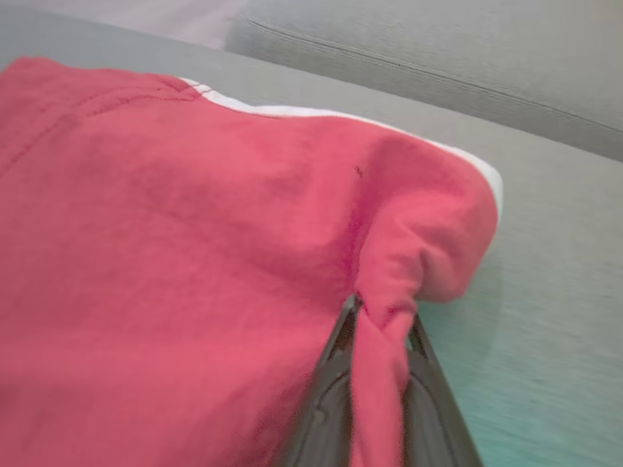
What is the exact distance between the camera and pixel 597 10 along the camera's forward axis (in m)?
0.524

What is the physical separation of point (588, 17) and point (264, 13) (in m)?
0.438

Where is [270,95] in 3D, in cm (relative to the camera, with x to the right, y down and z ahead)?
(-2.9, -10.1, 29.3)

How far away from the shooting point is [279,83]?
305mm

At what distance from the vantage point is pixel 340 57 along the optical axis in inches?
15.39

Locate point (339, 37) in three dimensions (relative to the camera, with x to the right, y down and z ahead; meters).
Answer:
(0.029, -0.196, 0.394)

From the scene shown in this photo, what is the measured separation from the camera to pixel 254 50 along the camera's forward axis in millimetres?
415

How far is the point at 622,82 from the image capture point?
371 millimetres

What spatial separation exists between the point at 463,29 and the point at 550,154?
0.203m

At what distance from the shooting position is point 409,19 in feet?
1.313

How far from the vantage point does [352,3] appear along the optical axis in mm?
413

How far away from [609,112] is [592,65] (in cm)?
7.2

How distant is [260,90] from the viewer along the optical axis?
0.296m

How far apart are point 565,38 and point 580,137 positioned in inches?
5.83

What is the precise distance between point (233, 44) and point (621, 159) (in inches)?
16.47

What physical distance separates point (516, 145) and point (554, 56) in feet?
0.637

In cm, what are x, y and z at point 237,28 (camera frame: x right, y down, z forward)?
(-7.4, -21.1, 42.2)

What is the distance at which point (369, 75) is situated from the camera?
15.15 inches
